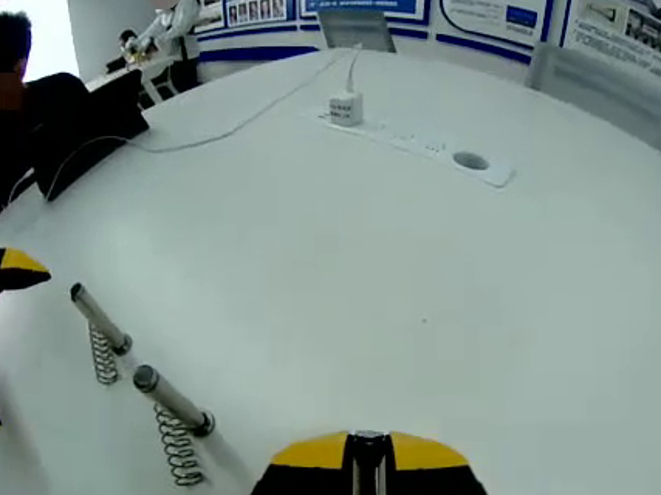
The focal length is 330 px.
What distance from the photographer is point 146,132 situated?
1.625 feet

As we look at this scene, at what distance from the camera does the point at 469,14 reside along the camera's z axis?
4.813 ft

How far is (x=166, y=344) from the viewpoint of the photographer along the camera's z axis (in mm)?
184

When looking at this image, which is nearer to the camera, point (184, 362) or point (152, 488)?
point (152, 488)

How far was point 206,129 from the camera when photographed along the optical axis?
445 mm

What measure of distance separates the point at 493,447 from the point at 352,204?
21.0cm

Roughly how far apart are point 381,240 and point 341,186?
0.08 m

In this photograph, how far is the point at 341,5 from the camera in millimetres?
1999

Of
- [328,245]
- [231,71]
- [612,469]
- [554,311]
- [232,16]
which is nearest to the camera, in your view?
[612,469]

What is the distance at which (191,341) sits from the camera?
0.605 ft

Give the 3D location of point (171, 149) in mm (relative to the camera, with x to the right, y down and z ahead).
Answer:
(-227, -142, 411)

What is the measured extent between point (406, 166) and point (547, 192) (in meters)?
0.15

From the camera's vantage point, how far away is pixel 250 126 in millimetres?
432

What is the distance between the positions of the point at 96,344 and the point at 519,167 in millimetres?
437

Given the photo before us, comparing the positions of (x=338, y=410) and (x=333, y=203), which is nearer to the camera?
(x=338, y=410)

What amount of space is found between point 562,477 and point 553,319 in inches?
4.15

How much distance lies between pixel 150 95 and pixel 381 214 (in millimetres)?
2068

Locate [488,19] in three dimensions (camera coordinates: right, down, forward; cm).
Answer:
(85.4, -138.1, 140.9)

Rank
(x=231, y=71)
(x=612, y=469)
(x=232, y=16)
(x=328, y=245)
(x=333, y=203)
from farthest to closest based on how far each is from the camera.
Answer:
(x=231, y=71)
(x=232, y=16)
(x=333, y=203)
(x=328, y=245)
(x=612, y=469)

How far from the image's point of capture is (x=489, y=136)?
38.5 cm

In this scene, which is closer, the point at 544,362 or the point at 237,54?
the point at 544,362

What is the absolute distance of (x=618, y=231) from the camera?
240 mm

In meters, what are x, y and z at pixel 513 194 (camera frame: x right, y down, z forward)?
(0.176, -0.057, 0.282)
